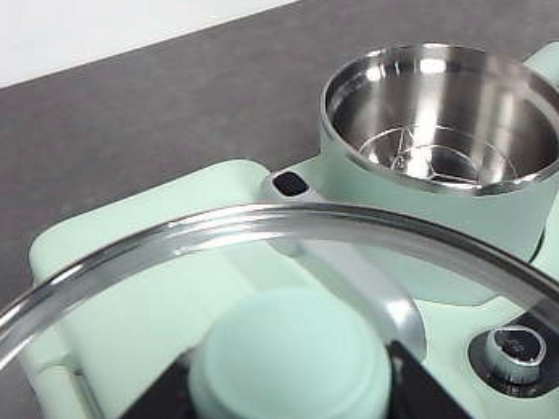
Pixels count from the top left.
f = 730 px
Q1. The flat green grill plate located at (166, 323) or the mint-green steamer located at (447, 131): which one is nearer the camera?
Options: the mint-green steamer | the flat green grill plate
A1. the flat green grill plate

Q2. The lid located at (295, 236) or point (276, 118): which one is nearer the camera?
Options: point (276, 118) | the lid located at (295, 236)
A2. the lid located at (295, 236)

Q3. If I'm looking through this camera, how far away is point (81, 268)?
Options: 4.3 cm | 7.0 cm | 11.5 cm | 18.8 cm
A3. 18.8 cm

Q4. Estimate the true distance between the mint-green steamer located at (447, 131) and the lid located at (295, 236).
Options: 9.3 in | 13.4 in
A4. 13.4 in

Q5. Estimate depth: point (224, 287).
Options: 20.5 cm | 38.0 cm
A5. 20.5 cm

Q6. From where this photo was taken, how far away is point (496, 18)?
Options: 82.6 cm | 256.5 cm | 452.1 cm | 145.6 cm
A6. 82.6 cm

